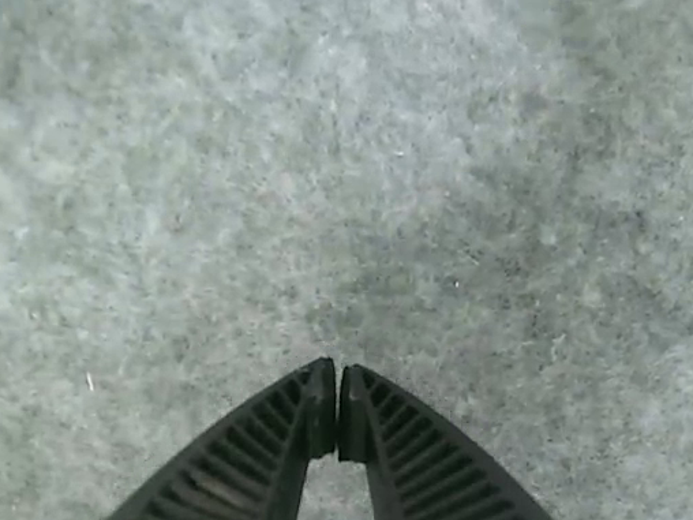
closer to camera (the surface at (205, 359) vs the surface at (243, 422)) - The surface at (243, 422).
the surface at (221, 175) to the surface at (143, 285) dist - 1.2 inches.
the surface at (405, 280) range from camera - 5.6 inches.
the surface at (52, 142) depth - 5.4 inches.
3D dist the surface at (52, 142) to the surface at (243, 422) - 2.9 inches.
